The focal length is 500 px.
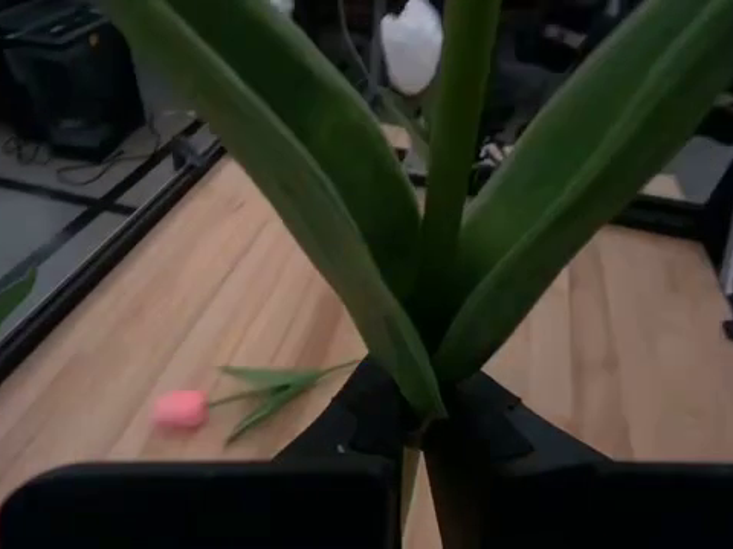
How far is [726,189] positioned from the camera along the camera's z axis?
0.643 m

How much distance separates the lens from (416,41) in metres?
0.311

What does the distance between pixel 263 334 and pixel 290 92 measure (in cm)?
45.5

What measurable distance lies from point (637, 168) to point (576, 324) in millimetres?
530

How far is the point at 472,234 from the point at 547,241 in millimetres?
20

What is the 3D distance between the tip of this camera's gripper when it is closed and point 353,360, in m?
0.396

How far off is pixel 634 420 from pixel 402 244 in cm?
47.2

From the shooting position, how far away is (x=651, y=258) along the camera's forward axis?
0.657 meters

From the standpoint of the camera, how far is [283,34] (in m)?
0.081

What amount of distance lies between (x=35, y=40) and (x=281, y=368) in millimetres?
2154

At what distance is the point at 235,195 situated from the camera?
70.1 cm

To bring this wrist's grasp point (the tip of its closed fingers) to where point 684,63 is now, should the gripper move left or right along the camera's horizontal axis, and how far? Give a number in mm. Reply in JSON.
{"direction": "right", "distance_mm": 32}

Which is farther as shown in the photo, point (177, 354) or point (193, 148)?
point (193, 148)

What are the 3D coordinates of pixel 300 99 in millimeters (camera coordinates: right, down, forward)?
(-11, -30, 84)

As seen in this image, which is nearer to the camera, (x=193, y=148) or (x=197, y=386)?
(x=197, y=386)

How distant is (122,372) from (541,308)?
0.451 m

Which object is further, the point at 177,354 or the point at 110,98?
the point at 110,98

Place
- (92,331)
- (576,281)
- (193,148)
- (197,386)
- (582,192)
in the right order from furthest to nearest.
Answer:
(193,148), (576,281), (92,331), (197,386), (582,192)

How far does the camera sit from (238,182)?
729 mm

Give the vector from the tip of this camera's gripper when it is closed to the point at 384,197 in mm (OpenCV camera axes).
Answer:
(-8, -34, -17)

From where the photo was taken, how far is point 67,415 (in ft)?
1.427

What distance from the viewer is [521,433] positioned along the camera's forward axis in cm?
6.5

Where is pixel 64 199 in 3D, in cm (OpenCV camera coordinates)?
(-124.0, -31.1, 203.2)

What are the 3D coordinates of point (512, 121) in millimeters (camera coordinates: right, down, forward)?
(197, -207, 664)

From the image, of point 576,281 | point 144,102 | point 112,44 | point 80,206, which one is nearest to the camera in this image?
point 576,281

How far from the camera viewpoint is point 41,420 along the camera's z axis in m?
0.430

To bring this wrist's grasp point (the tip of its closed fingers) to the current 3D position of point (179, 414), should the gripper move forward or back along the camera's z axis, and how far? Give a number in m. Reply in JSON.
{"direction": "forward", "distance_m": 0.312}
